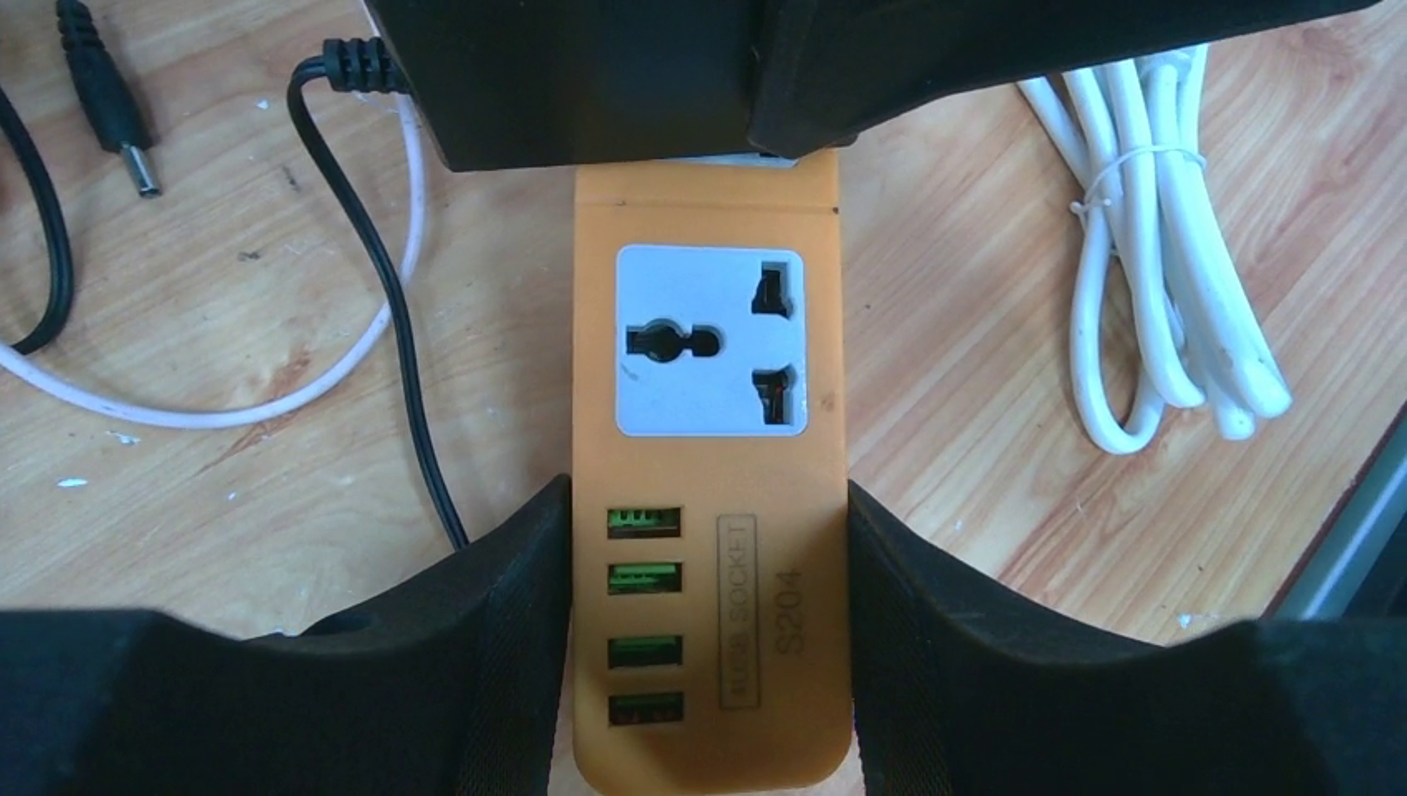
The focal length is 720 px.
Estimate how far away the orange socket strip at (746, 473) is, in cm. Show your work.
Actual size ≈ 4.8 cm
Edges: (573, 475), (847, 472)
Size in pixels = √((847 − 573)² + (475 − 472)²) = 274 px
Depth = focal length × actual size / size in pixels = 720 × 4.8 / 274 = 12.6 cm
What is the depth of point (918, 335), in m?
0.188
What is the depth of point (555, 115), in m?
0.105
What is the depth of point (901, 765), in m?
0.097
